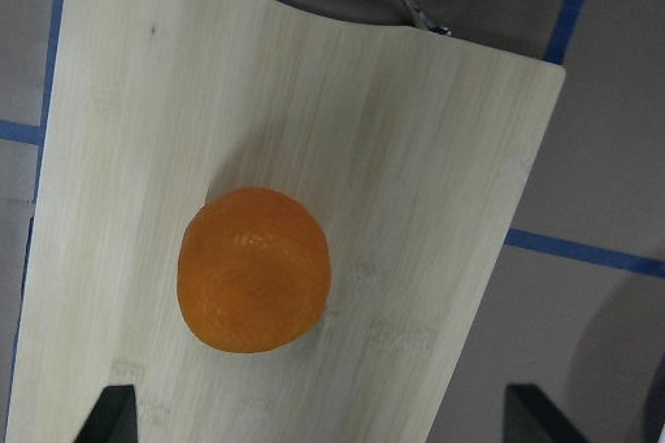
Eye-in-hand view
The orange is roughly 6.6 centimeters across.
